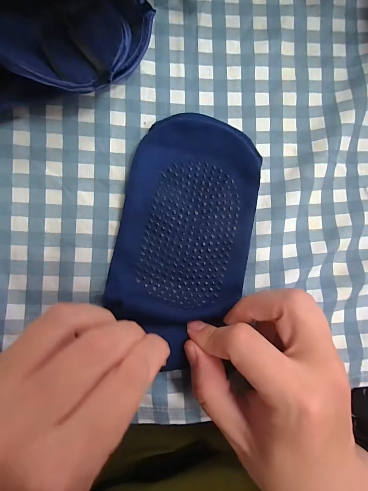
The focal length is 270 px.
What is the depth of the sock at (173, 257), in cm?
17.0
